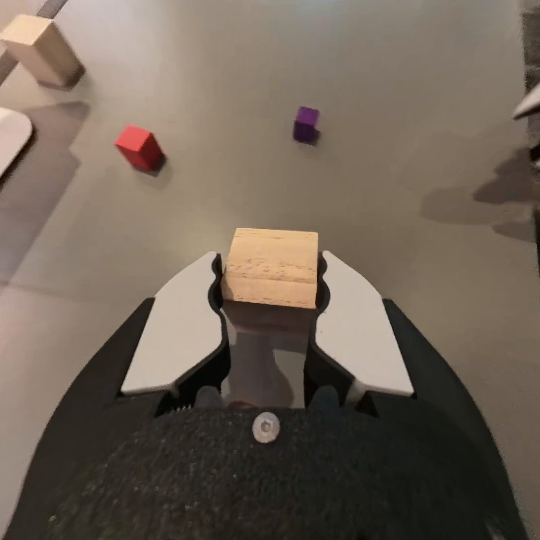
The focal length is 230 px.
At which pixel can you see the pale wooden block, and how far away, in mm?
(40,52), 226 mm

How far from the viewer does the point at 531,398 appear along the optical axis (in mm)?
169

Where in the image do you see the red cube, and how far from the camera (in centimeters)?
(139, 150), 20.3 centimeters

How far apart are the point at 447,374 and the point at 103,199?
10.90 inches

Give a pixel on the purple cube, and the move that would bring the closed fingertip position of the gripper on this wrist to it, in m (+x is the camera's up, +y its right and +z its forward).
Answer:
(306, 124), offset (0.130, 0.036, 0.075)

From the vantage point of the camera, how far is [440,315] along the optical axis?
0.186m

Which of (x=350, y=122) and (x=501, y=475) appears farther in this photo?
(x=350, y=122)

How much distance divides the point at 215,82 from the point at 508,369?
39.0 cm

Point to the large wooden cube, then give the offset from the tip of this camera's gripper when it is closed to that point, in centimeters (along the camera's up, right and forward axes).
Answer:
(270, 271), offset (-1.1, 0.1, -2.4)

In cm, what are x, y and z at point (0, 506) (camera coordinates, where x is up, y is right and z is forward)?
(-15.8, -17.9, 15.1)

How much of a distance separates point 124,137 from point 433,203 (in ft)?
0.965

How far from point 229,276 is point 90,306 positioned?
14.7 centimetres

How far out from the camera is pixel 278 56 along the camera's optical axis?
0.887 ft

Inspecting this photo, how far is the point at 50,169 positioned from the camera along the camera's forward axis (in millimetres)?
226

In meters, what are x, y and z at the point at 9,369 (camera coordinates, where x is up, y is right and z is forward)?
(-0.077, -0.200, 0.175)

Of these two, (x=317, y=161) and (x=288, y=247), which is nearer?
(x=288, y=247)

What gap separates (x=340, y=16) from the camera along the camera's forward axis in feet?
0.953

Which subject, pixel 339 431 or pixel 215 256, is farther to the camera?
pixel 215 256

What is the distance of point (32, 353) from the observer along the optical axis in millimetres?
178

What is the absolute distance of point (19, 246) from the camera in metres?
0.203

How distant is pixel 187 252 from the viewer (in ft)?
0.663

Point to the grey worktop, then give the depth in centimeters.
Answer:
(380, 87), 25.7 centimeters
